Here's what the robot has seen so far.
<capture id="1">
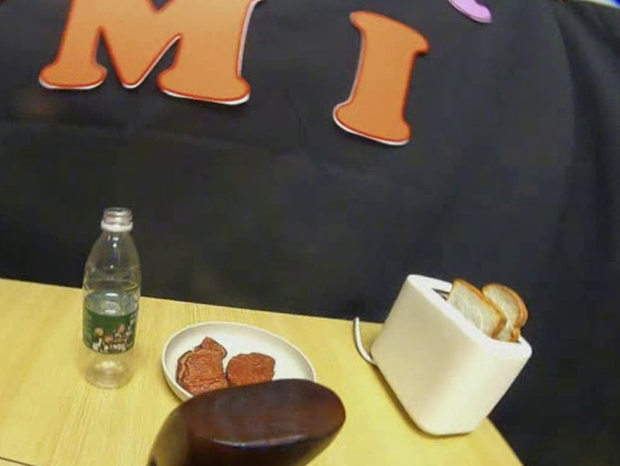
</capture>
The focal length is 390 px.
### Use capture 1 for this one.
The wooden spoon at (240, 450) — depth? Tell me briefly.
I'd estimate 2.2 inches.

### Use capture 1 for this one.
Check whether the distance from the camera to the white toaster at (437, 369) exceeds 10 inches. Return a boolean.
true

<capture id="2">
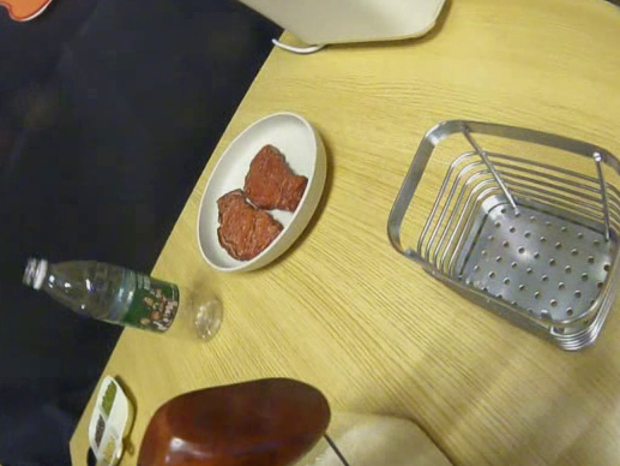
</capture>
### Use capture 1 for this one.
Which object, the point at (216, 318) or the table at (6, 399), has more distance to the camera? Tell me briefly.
My answer is the point at (216, 318).

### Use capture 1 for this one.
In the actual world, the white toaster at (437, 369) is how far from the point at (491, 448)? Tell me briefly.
approx 7.5 inches

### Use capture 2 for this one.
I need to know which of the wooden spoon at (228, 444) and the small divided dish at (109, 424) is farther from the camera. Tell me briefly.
The small divided dish is deeper.

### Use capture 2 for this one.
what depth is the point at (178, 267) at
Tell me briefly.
Roughly 22.7 inches from the viewpoint.

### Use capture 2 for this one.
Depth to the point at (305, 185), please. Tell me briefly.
It's roughly 15.6 inches from the lens.

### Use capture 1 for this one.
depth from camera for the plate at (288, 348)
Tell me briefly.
About 21.4 inches from the camera.

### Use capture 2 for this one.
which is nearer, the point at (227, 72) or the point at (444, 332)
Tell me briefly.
The point at (444, 332), I think.

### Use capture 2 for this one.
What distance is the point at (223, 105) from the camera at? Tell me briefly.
That's 26.6 inches.

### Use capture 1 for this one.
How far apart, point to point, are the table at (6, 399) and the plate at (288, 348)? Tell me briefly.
It comes to 15.4 inches.

